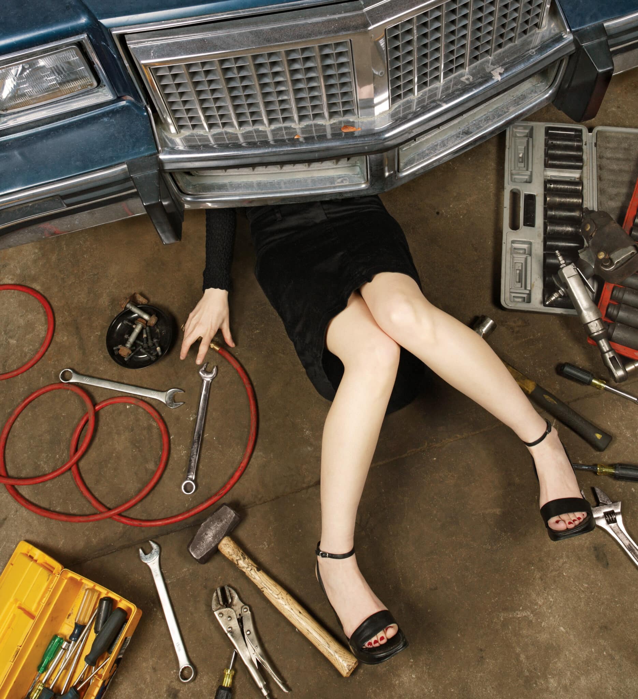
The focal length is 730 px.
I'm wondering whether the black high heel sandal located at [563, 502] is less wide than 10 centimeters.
Yes.
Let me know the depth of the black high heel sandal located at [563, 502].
~119 centimeters.
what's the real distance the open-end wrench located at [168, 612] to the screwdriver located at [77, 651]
~16 centimeters.
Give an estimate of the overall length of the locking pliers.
~21 centimeters.
